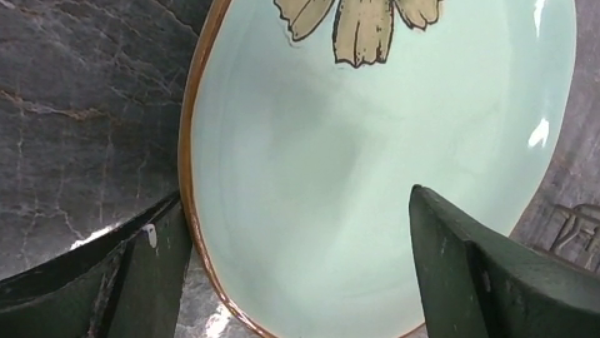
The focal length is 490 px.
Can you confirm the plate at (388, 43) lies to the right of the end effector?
Yes.
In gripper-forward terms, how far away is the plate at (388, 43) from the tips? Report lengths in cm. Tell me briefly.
6.5 centimeters in the pointing direction.
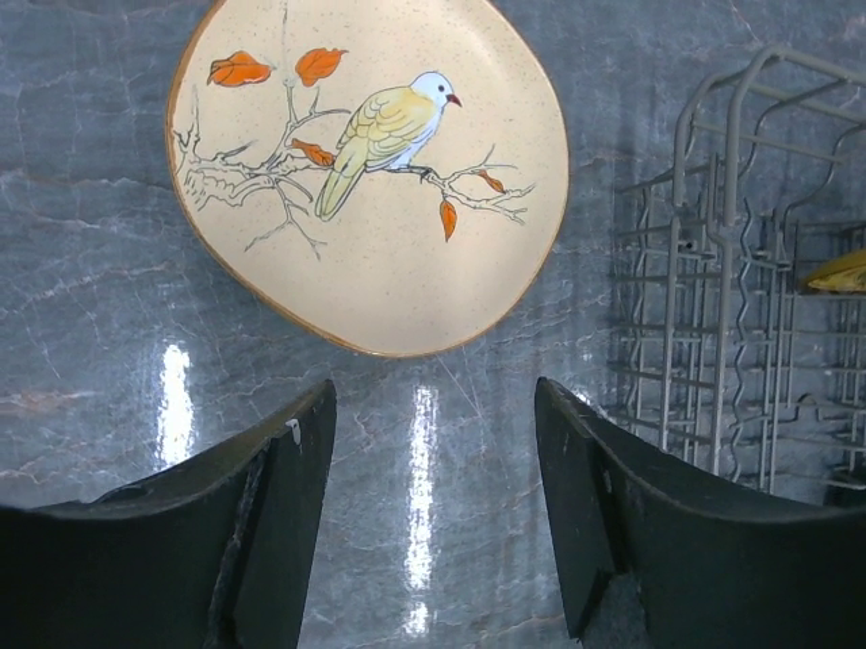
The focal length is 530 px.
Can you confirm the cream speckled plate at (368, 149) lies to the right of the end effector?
No.
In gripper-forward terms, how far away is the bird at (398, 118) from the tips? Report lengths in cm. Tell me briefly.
18.1 centimeters in the pointing direction.
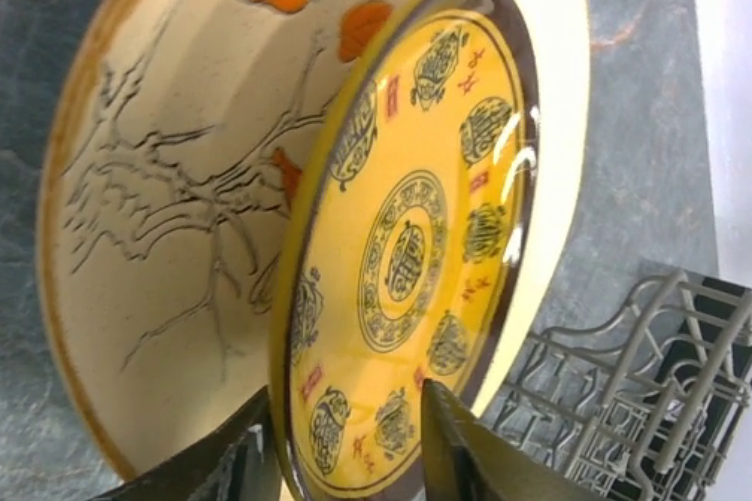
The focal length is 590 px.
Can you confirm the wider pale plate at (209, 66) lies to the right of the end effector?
No.
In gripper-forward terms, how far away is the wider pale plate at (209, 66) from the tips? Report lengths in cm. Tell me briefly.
2.9 centimeters in the pointing direction.
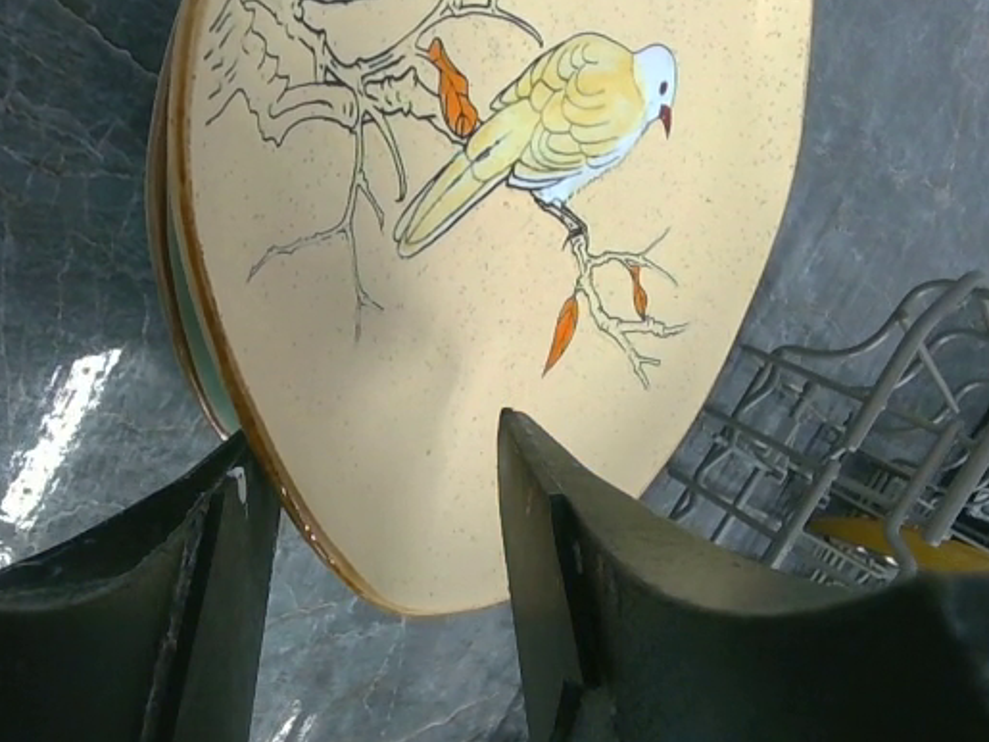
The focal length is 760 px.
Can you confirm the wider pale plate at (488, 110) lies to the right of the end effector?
Yes.
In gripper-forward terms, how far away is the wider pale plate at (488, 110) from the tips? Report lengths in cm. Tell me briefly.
6.4 centimeters in the pointing direction.
